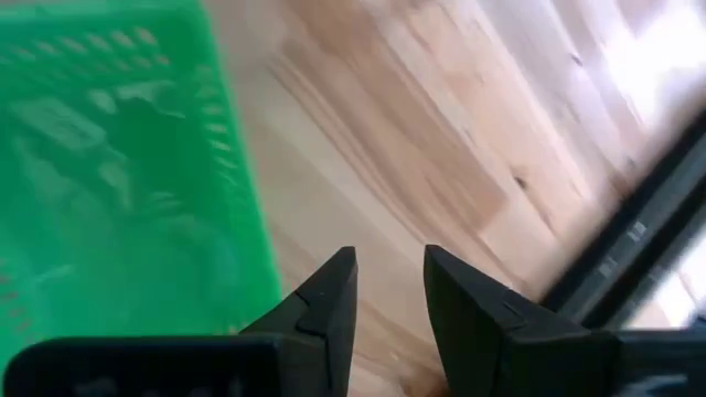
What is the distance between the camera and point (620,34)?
0.251 m
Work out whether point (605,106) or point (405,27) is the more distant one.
point (605,106)
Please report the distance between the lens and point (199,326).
0.189 m
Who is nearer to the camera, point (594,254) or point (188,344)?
point (188,344)
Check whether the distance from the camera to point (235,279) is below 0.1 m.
no
